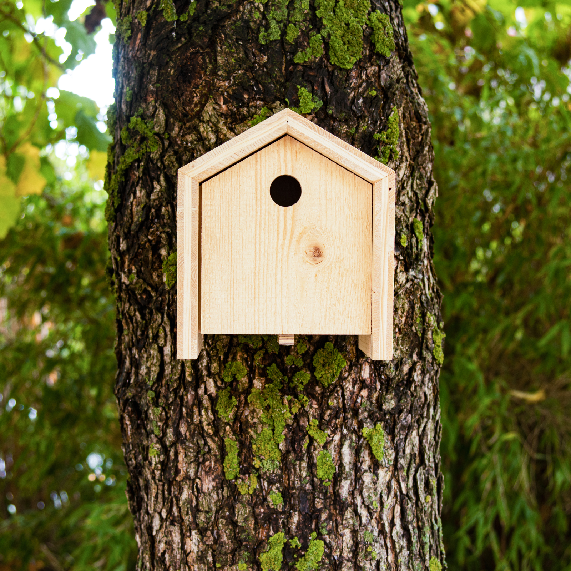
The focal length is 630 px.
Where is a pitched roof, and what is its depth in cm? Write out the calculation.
Location: (294, 131)
Edges: (181, 167), (392, 171)
Size in pixels = √((392 - 181)² + (171 - 167)²) = 211 px
Real size ≈ 19.9 cm
Distance = focal length · real size / size in pixels = 630 · 19.9 / 211 = 59.4 cm
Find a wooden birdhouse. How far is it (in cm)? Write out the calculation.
Location: (285, 239)
Edges: (178, 225), (393, 253)
Size in pixels = √((393 - 178)² + (253 - 225)²) = 217 px
Real size ≈ 21.0 cm
Distance = focal length · real size / size in pixels = 630 · 21.0 / 217 = 61.0 cm
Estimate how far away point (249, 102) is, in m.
0.650
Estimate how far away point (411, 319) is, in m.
0.687
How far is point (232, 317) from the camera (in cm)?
60.8
